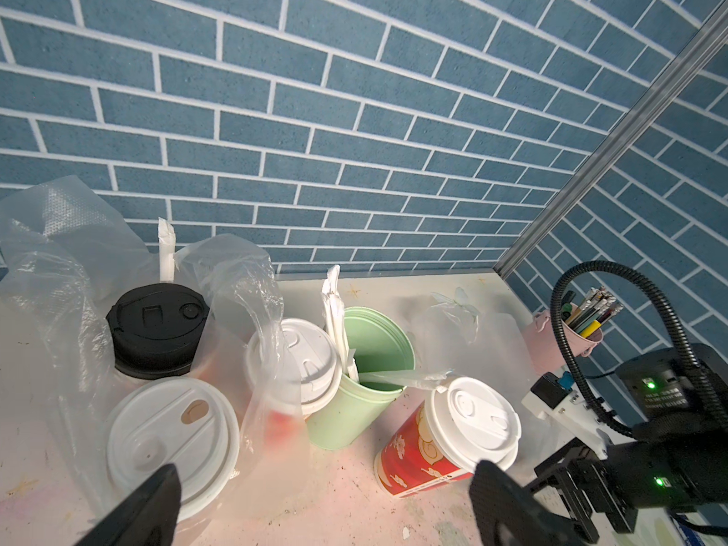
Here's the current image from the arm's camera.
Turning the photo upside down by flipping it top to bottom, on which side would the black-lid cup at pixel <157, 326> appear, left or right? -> Left.
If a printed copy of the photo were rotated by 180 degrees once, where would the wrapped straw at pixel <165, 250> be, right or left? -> Right.
